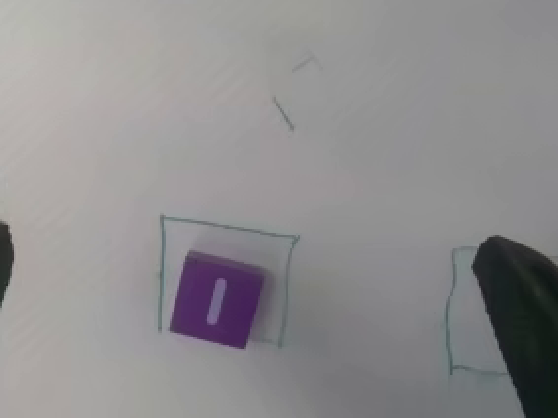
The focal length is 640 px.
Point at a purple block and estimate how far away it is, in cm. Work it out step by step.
Pixel: (221, 282)
Opposite edges: (207, 340), (227, 260)
Span in the image = sqrt((227 - 207)**2 + (340 - 260)**2) = 82 px
Real span ~ 3.1 cm
Depth = focal length * real span / span in the image = 640 * 3.1 / 82 = 24.2 cm
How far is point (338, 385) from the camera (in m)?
0.255
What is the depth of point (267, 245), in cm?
24.6
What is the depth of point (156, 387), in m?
0.261
